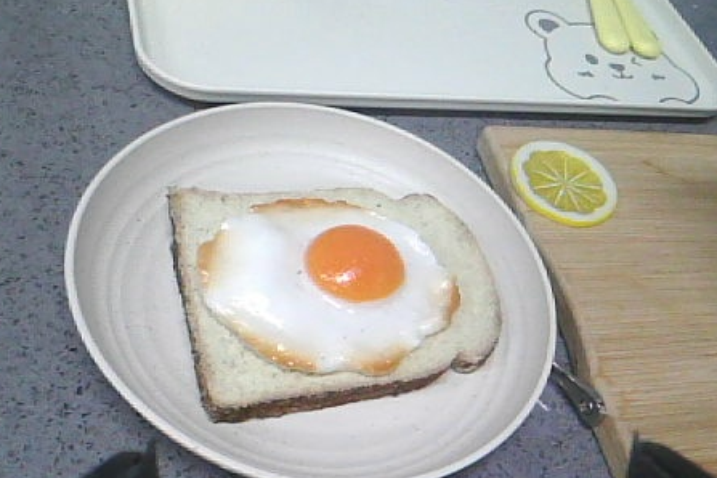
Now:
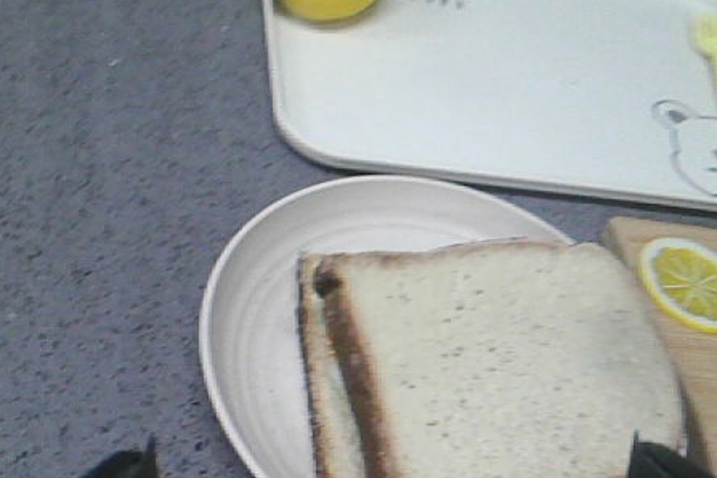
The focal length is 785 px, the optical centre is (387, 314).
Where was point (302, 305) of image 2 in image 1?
[175, 240]
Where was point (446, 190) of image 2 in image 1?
[318, 115]
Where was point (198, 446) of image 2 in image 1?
[78, 390]
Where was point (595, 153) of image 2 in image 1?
[468, 66]
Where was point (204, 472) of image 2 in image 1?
[87, 414]
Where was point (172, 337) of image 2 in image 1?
[43, 287]
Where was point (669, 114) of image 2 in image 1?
[541, 23]
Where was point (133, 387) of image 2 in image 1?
[6, 340]
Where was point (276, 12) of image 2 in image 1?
out of view
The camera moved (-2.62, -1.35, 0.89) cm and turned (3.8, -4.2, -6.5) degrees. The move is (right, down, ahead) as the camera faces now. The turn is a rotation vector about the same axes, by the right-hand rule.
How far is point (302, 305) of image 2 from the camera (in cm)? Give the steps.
Same point in image 1: (175, 240)
Lens distortion: small
Corrected for the turn = (175, 240) rotated by (-3.8, 4.2, 6.5) degrees = (243, 273)
Parallax in x = 243 - 302 = -59 px
Pixels from centre = 243 - 387 = -144 px
Depth = (focal length * move right - pixels from centre * move ahead) / parallax = (785 * (-2.62) - (-144) * 0.89) / (-59) = (-2056.7 - (-128.16)) / (-59) = -1928.54 / (-59) = 32.7 cm
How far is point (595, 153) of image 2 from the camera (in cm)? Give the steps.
Same point in image 1: (468, 66)
Lens distortion: small
Corrected for the turn = (468, 66) rotated by (-3.8, 4.2, 6.5) degrees = (549, 133)
Parallax in x = 549 - 595 = -46 px
Pixels from centre = 549 - 387 = 162 px
Depth = (focal length * move right - pixels from centre * move ahead) / parallax = (785 * (-2.62) - 162 * 0.89) / (-46) = (-2056.7 - 144.18) / (-46) = -2200.88 / (-46) = 47.8 cm
